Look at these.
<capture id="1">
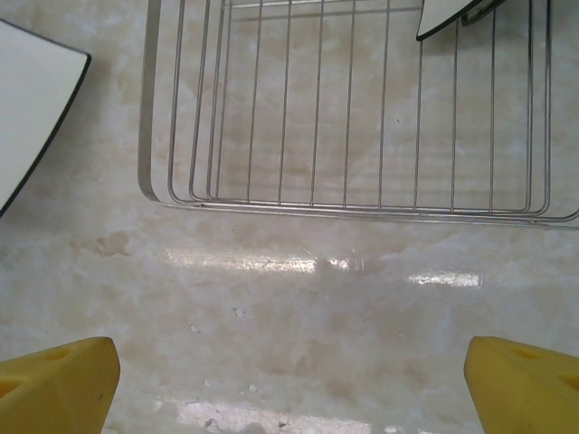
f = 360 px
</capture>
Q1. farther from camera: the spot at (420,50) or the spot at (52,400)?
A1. spot at (420,50)

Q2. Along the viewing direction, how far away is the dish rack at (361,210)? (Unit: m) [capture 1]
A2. 0.335

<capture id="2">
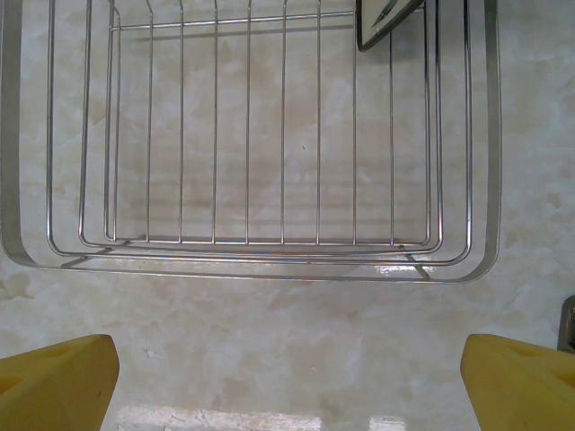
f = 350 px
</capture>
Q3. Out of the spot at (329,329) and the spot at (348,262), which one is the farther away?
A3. spot at (329,329)

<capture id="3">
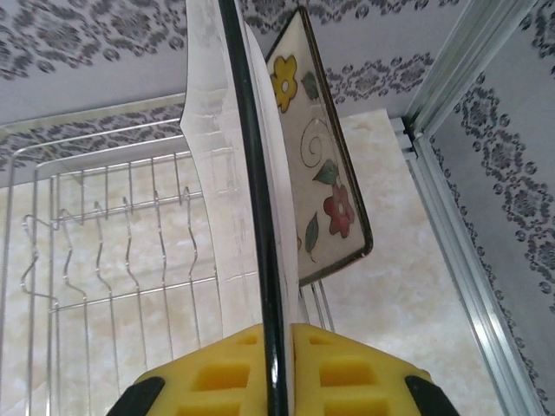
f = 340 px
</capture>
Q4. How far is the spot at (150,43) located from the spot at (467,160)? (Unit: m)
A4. 0.397

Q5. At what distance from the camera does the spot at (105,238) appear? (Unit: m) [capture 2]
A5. 0.342

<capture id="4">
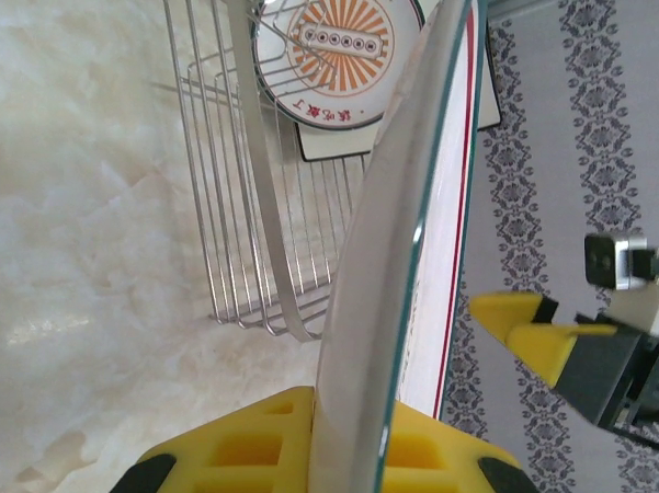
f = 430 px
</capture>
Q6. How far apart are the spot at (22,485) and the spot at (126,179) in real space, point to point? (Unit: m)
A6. 0.198

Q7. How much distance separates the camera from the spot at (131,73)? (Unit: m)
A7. 0.324

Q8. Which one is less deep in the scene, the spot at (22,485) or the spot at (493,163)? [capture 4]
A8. spot at (22,485)

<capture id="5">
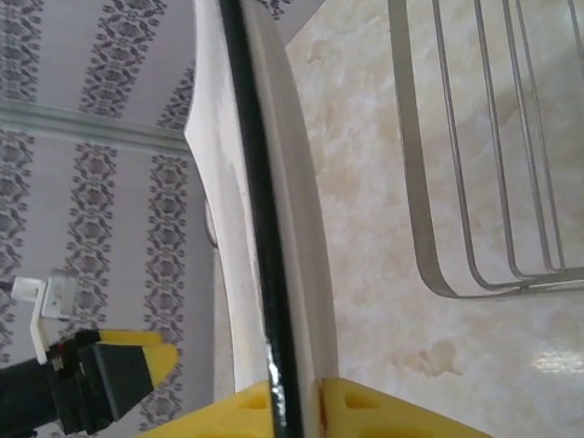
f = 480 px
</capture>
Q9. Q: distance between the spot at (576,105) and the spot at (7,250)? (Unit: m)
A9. 0.790

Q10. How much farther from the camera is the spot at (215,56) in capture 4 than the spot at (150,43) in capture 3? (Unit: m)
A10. 0.089

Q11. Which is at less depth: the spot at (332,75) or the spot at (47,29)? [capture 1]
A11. spot at (332,75)

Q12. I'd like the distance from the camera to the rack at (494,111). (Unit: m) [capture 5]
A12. 0.341

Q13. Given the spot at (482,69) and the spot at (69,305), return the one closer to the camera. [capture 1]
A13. spot at (482,69)

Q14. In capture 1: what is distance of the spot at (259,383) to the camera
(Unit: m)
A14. 0.342

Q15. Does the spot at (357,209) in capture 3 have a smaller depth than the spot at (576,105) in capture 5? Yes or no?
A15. Yes

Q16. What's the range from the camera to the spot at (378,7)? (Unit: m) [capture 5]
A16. 0.485

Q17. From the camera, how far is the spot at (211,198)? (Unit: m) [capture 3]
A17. 0.272

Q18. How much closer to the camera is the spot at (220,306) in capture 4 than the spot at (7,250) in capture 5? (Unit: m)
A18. 0.376

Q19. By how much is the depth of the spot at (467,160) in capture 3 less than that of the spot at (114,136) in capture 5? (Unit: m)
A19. 0.423

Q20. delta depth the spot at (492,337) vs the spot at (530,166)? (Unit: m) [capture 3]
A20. 0.070

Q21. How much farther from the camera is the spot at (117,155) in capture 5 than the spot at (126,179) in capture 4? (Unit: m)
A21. 0.568

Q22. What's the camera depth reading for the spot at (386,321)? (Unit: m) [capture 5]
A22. 0.427

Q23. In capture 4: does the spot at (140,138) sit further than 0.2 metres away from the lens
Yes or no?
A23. Yes

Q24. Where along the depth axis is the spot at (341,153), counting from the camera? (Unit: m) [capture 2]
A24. 0.317

